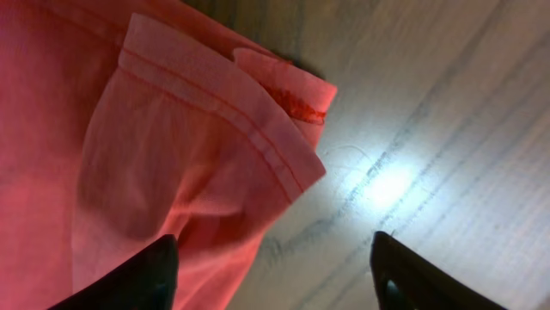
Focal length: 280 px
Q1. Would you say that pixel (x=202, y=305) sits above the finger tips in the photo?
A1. no

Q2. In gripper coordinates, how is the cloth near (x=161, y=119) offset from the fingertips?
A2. left by 0.041 m, up by 0.040 m, forward by 0.026 m

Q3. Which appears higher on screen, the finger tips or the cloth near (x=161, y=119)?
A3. the cloth near (x=161, y=119)

